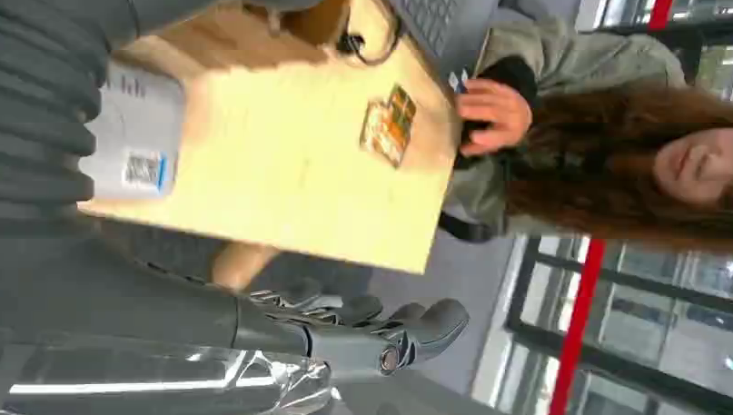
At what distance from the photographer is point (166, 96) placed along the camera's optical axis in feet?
0.880

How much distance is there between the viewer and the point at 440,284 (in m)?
2.318

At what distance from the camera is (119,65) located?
0.246m

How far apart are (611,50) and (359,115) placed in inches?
20.75

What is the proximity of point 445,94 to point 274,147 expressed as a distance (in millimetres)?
317

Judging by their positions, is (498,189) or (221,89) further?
(498,189)

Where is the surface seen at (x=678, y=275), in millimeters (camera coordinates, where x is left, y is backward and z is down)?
(-2042, -2576, 447)

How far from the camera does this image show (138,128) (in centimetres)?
25.7

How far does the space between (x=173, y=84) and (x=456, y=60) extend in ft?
1.388

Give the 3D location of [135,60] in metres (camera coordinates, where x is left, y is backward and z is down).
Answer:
(0.162, -0.273, -0.103)

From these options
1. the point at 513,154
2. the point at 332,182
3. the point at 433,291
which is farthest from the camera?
the point at 433,291

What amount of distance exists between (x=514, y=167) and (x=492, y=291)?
2344 millimetres

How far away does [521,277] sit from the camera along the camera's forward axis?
3.329 meters

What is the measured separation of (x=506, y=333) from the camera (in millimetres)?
3484

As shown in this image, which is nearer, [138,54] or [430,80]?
[138,54]

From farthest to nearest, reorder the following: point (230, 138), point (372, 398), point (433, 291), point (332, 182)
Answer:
1. point (433, 291)
2. point (372, 398)
3. point (332, 182)
4. point (230, 138)

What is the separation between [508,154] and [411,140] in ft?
1.381

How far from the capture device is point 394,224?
1.834ft

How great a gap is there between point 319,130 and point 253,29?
0.201 m

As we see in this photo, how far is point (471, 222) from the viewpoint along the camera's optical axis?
3.296ft

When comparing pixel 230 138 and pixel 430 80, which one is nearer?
pixel 230 138

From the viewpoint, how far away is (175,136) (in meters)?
0.280

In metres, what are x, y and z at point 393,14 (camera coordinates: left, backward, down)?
(-0.032, -0.464, -0.228)
